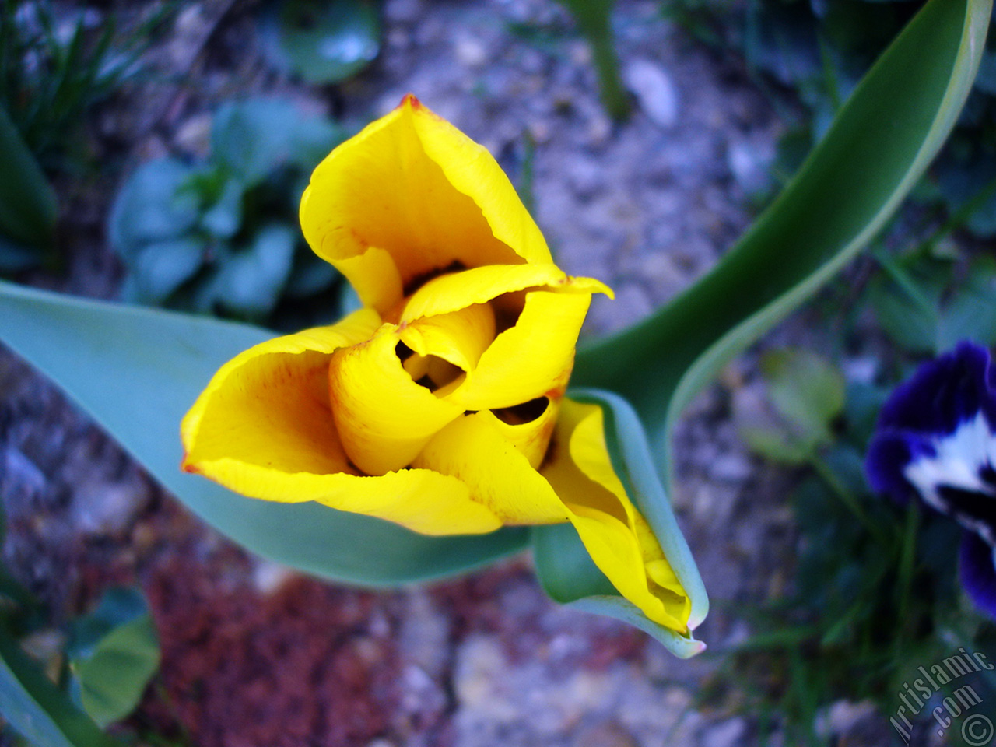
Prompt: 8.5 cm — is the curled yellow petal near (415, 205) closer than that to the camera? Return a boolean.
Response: False

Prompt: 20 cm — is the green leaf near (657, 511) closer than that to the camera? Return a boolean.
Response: True

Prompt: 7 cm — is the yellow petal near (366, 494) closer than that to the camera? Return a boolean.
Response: False

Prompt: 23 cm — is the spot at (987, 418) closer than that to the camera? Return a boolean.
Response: True

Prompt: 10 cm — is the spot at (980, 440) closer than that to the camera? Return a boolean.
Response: False

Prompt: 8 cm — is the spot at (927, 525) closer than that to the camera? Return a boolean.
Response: False

